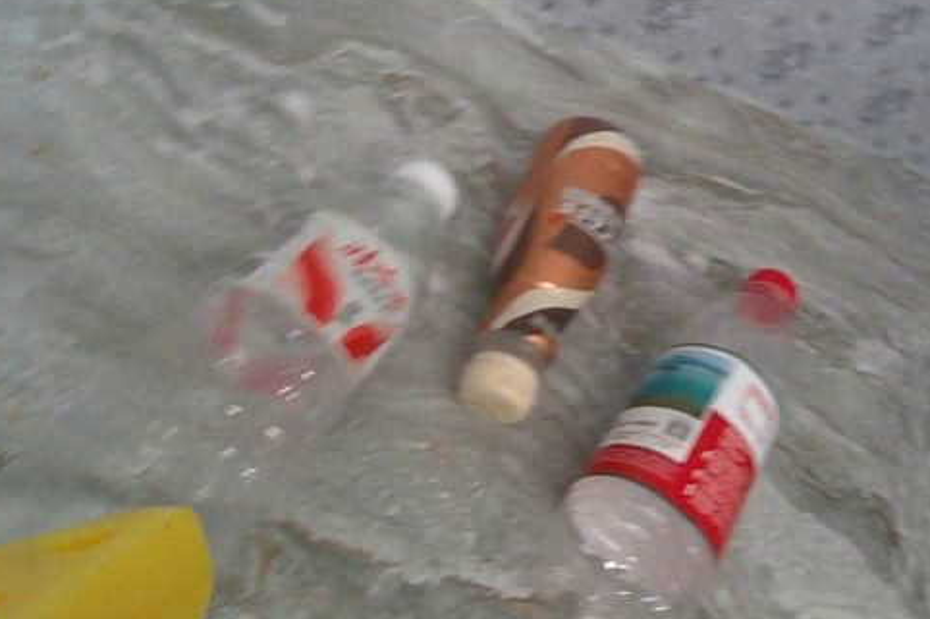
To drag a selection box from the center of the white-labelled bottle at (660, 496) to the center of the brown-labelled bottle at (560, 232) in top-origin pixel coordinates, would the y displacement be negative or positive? negative
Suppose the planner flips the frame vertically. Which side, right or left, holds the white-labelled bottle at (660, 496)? right
